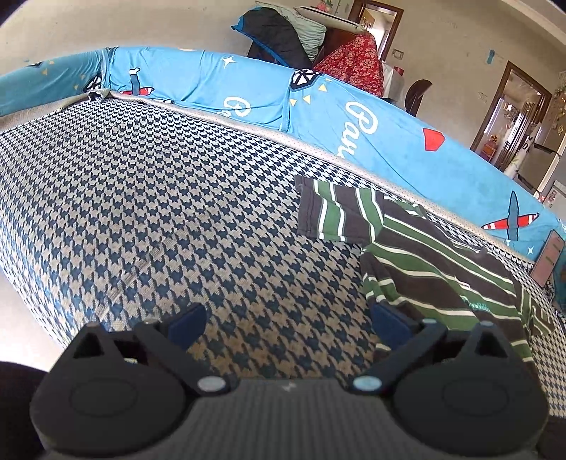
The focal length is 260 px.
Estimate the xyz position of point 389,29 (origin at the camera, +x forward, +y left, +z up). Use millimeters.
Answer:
(2833, -1553, 3329)

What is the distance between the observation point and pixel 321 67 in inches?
51.40

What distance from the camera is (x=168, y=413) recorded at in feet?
0.153

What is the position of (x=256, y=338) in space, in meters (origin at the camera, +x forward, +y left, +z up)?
(0.223, 0.029, -0.084)

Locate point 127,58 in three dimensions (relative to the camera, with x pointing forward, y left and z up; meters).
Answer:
(0.573, 0.523, 0.601)

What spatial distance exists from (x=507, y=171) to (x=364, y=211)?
8.273 feet

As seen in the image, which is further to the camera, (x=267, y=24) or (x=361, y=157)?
(x=267, y=24)

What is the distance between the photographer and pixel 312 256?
0.330 metres

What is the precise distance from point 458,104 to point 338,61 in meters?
2.806

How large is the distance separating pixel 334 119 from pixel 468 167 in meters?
0.340

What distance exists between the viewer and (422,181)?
0.541 metres

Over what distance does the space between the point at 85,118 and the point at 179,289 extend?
1.924 ft

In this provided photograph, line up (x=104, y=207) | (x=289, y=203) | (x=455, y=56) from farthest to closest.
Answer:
(x=455, y=56) > (x=289, y=203) > (x=104, y=207)

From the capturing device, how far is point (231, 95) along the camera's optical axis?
0.572 metres

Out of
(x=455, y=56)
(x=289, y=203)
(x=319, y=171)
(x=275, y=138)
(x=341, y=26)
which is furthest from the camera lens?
(x=455, y=56)

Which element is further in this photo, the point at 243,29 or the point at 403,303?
the point at 243,29

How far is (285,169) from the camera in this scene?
47.2 centimetres

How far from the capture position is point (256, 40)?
1200mm

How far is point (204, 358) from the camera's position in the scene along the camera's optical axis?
19.8cm

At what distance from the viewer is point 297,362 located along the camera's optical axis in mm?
215

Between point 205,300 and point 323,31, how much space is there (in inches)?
62.65

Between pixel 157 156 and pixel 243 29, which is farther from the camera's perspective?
pixel 243 29

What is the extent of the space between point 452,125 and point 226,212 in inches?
156.25
